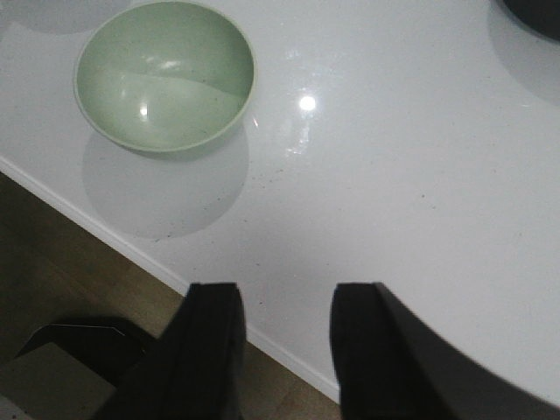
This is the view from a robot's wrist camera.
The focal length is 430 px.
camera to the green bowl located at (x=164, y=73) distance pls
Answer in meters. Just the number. 0.371
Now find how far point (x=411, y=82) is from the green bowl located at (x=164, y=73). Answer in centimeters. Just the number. 22.0
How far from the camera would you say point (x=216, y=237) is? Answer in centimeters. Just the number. 34.1
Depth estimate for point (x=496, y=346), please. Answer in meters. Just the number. 0.319
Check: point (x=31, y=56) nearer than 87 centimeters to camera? Yes
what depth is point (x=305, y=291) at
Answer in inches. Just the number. 12.9
